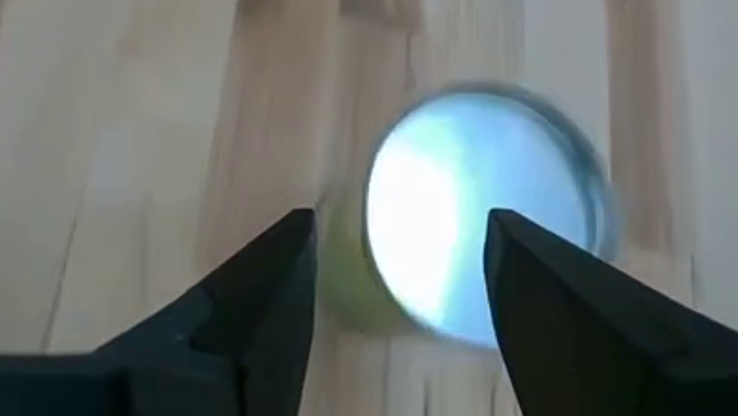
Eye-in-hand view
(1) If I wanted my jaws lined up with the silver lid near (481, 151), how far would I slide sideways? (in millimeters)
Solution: right 24mm
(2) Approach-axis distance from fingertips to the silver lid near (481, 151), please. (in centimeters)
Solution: approx. 5.1cm
